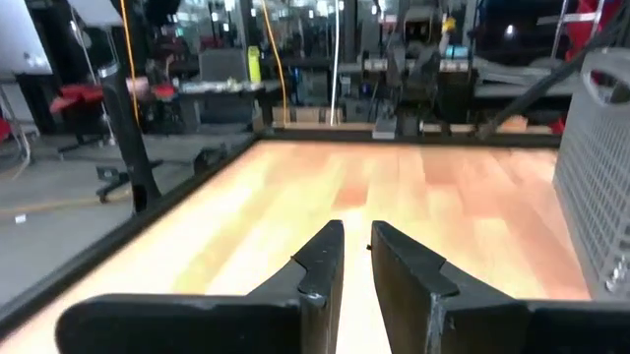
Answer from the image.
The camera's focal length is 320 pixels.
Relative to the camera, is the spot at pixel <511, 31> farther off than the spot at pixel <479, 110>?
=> Yes
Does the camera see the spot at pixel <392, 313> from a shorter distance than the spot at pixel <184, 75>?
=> Yes
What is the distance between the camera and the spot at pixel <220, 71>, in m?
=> About 3.05 m
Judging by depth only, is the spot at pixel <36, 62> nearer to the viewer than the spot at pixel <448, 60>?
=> No
